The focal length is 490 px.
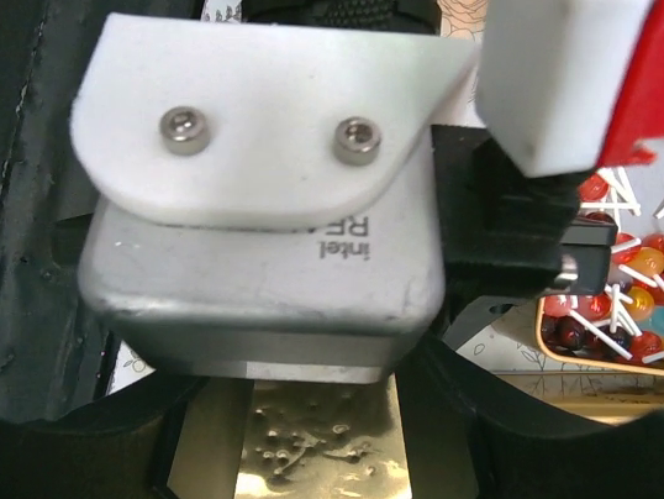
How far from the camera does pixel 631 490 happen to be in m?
0.038

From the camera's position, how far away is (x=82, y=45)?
0.715ft

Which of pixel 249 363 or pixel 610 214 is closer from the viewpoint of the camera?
pixel 249 363

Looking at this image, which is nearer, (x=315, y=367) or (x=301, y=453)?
(x=315, y=367)

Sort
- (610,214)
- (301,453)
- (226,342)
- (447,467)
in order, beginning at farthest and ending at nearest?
(610,214)
(301,453)
(447,467)
(226,342)

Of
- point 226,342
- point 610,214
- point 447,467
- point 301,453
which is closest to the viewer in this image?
point 226,342

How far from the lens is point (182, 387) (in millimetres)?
88

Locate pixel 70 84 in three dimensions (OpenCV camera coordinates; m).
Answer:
(-0.118, -0.074, 0.218)

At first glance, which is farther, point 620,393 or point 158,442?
point 620,393

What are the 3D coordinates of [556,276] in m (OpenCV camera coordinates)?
(0.027, 0.003, 0.058)

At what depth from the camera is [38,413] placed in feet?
0.722

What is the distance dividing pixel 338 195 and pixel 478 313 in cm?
11.7

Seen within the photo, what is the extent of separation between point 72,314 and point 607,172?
250mm

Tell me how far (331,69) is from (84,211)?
193mm

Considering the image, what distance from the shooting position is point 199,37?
63mm

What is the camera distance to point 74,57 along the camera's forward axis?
21.8 centimetres

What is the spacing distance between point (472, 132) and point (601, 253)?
2.82 inches

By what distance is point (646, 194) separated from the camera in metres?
0.224

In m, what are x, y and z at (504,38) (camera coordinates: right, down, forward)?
(0.018, -0.022, 0.050)

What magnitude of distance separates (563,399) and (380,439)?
99mm

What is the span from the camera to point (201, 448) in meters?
0.086

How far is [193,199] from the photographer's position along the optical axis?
0.053 m

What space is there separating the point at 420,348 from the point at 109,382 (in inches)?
6.69
